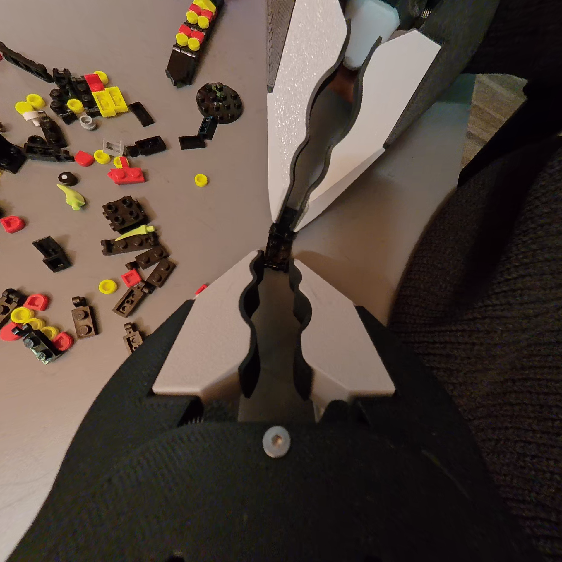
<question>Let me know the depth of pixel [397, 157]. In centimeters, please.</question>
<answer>20.0 centimeters</answer>
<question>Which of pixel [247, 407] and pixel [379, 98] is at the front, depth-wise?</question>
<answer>pixel [379, 98]</answer>
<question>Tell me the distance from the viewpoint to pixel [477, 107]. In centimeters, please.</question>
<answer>148.5 centimeters</answer>
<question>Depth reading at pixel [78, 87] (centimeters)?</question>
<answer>14.6 centimeters</answer>
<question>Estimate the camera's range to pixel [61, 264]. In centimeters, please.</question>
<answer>12.7 centimeters</answer>
